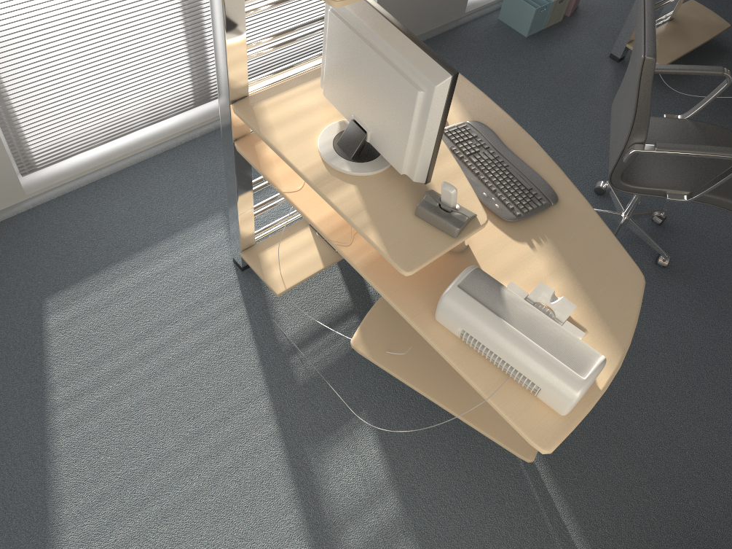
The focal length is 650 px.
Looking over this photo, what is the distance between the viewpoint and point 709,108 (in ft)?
12.6

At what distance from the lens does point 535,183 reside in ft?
7.17

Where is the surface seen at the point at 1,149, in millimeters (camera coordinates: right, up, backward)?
(-1462, 503, -2594)

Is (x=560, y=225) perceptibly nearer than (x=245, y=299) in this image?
Yes

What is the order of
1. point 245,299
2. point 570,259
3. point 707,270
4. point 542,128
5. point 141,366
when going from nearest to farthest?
point 570,259 < point 141,366 < point 245,299 < point 707,270 < point 542,128

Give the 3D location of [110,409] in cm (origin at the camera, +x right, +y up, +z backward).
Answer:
(-92, -49, -233)

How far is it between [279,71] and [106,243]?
3.83 feet

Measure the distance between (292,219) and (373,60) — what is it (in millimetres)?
1178

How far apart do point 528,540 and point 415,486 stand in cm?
42

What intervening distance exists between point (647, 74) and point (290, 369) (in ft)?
5.50

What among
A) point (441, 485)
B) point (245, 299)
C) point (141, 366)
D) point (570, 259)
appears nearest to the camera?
point (570, 259)

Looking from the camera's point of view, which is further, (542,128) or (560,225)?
(542,128)

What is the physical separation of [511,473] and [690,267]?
1.45 m

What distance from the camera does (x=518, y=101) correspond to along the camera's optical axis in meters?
3.69

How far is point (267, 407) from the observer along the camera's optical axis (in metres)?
2.40

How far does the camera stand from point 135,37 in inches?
108

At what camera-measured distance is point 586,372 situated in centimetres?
160

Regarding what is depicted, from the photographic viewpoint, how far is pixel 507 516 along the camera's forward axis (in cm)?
225

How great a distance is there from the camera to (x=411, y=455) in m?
2.35

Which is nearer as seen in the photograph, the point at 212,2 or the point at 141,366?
the point at 212,2

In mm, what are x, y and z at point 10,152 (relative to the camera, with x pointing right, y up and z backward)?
(-1496, 515, -2719)

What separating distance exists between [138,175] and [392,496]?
186cm

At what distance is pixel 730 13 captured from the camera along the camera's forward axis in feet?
15.0
